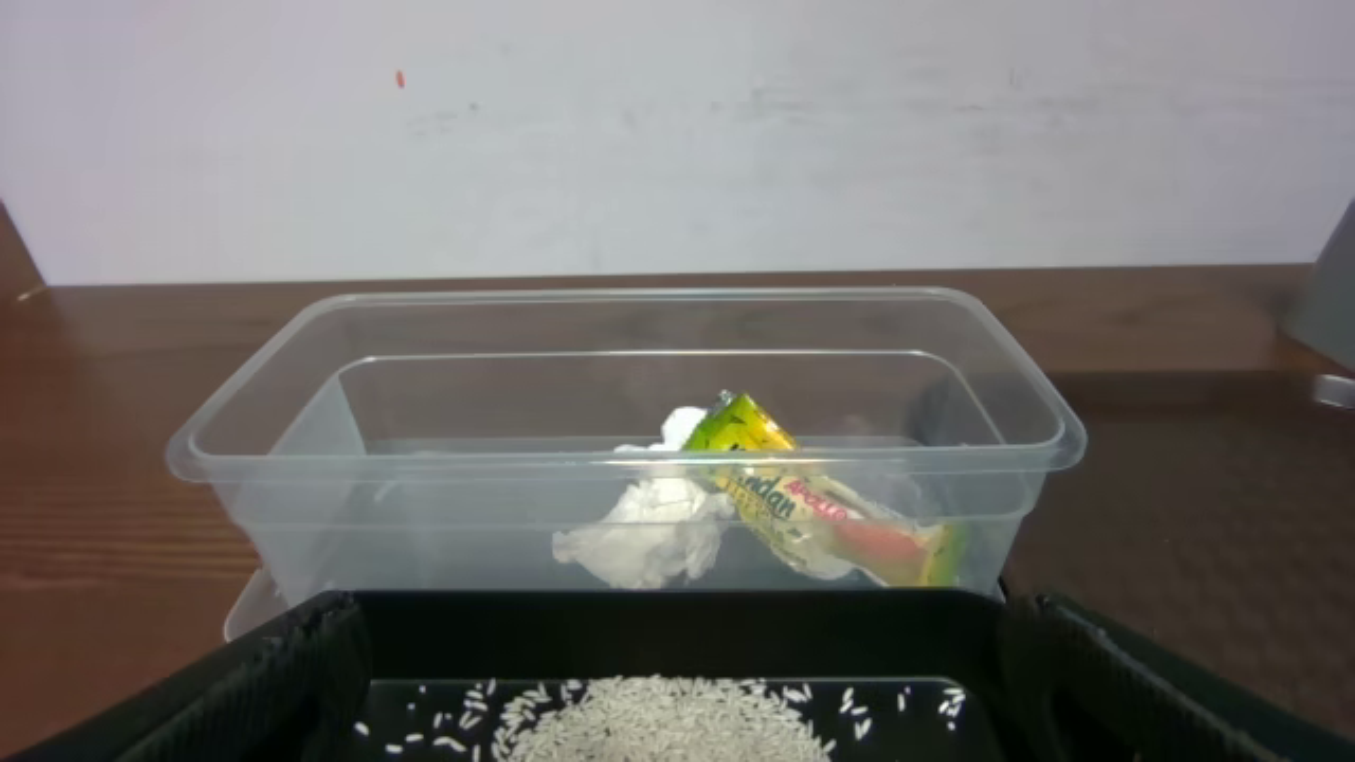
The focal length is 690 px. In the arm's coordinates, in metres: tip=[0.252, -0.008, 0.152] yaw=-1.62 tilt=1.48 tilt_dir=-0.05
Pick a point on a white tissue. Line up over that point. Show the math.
White tissue: pixel (651, 542)
Where the gripper would land: below the picture
Error right in the picture ≈ -0.010 m
Error up in the picture ≈ 0.119 m
Picture right, in the arm's axes = (cos(yaw), sin(yaw)) = (cos(-1.62), sin(-1.62)) = (-0.049, -0.999)
Picture up, in the arm's axes = (-sin(yaw), cos(yaw)) = (0.999, -0.049)
Move = error right · picture right + error up · picture up = -0.010 · (-0.049, -0.999) + 0.119 · (0.999, -0.049) = (0.119, 0.004) m
Target = tip + move = (0.252, -0.008) + (0.119, 0.004) = (0.371, -0.004) m
Length of the move = √(0.119² + 0.004²) = 0.119 m
Lined up already (within 0.02 m)? 0.119 ≥ 0.02, so no
